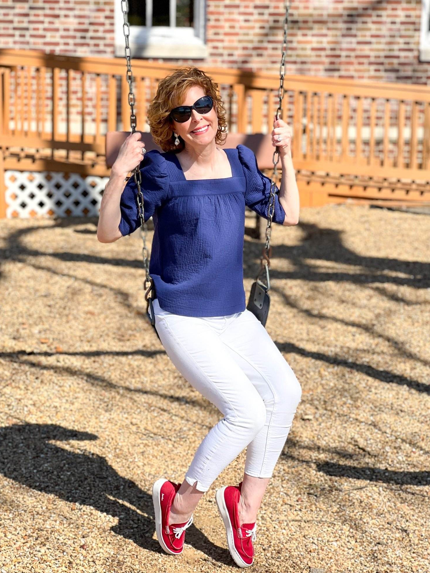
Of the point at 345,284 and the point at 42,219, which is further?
the point at 42,219

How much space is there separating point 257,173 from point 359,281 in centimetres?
372

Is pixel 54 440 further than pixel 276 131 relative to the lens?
Yes

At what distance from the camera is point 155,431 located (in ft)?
12.7

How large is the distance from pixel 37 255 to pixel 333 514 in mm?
4451

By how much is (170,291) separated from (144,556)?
41.2 inches

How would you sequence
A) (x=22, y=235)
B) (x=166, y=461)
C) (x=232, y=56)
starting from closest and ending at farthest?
(x=166, y=461) → (x=22, y=235) → (x=232, y=56)

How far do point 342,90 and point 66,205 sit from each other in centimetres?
340

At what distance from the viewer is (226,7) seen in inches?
399

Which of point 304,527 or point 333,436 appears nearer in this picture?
point 304,527

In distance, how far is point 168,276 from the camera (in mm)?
2656

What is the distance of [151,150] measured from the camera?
267cm

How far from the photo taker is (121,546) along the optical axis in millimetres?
2885

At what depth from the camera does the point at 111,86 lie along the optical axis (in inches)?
315

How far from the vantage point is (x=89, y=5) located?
9.96 m

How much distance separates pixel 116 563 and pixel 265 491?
0.87m

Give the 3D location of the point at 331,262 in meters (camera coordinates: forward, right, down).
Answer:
(6.94, 1.11, -0.23)

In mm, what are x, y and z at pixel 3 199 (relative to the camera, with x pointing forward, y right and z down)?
(8163, -2360, -975)

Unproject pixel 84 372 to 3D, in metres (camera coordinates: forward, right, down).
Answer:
(4.58, -0.81, 0.54)

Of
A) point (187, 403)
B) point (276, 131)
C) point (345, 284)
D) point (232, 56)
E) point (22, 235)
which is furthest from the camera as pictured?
point (232, 56)

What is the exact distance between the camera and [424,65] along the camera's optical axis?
34.0ft

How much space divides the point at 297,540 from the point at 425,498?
698 mm

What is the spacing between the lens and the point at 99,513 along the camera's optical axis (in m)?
3.11
